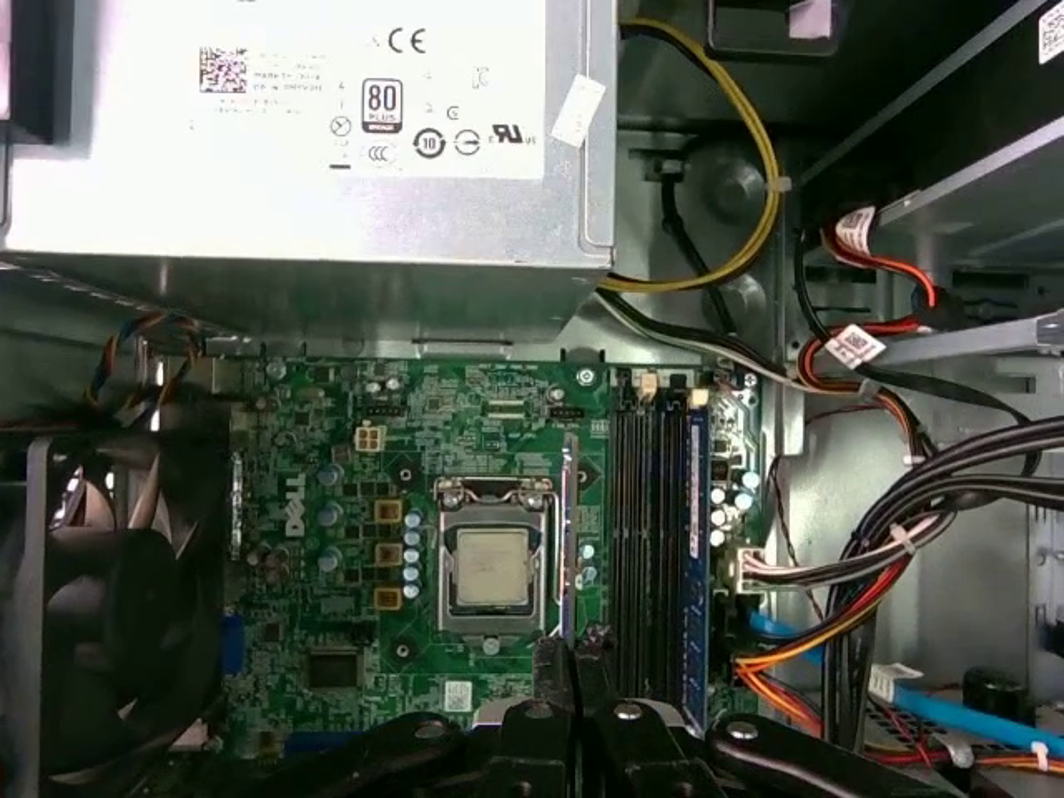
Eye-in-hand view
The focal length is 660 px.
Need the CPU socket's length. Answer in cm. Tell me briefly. The longest visible dimension of the CPU socket is 6.6 centimetres.
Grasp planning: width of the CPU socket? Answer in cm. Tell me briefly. The breadth of the CPU socket is about 4.5 centimetres.
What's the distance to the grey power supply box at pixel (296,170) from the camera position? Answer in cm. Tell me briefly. The grey power supply box at pixel (296,170) lies at roughly 14.1 centimetres from the camera.
